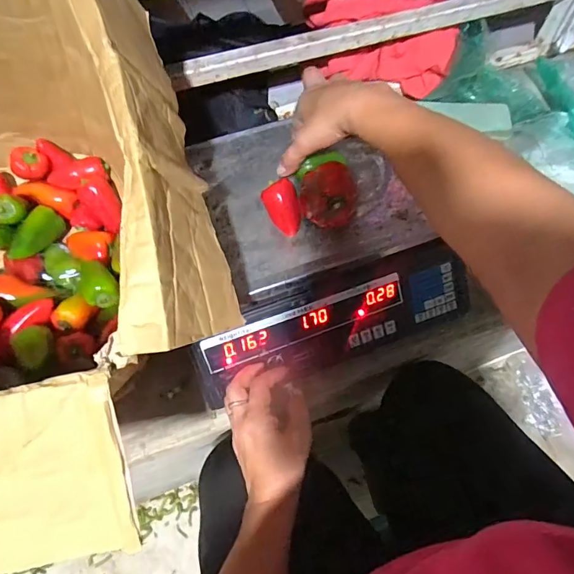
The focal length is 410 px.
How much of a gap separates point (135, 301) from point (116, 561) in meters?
0.792

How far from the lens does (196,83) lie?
54.3 centimetres

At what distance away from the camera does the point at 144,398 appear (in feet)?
1.725

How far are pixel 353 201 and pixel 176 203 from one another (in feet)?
0.635

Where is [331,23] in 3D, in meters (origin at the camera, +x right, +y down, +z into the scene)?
(0.065, -0.384, 0.584)

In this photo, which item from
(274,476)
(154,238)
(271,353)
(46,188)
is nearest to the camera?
(154,238)

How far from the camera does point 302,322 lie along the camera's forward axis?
0.470m

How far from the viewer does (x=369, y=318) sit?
0.491m

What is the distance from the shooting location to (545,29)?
666 mm

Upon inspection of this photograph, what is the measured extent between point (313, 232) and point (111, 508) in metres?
0.315

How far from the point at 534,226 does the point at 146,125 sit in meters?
0.257

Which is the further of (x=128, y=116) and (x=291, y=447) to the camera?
(x=291, y=447)

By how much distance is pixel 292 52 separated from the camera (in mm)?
546

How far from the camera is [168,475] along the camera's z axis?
2.882 ft

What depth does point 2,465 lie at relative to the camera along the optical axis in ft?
0.814

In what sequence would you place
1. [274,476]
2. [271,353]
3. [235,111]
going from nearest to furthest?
1. [274,476]
2. [271,353]
3. [235,111]

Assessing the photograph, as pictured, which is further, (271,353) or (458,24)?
(458,24)

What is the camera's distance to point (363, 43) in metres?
0.570

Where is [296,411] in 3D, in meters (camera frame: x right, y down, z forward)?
(0.009, 0.120, 0.405)

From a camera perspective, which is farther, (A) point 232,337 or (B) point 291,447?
(A) point 232,337

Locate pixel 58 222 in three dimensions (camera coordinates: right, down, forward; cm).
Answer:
(-30.0, -8.6, 54.8)

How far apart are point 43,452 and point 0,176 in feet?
1.424

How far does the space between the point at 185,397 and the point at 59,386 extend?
0.304 m
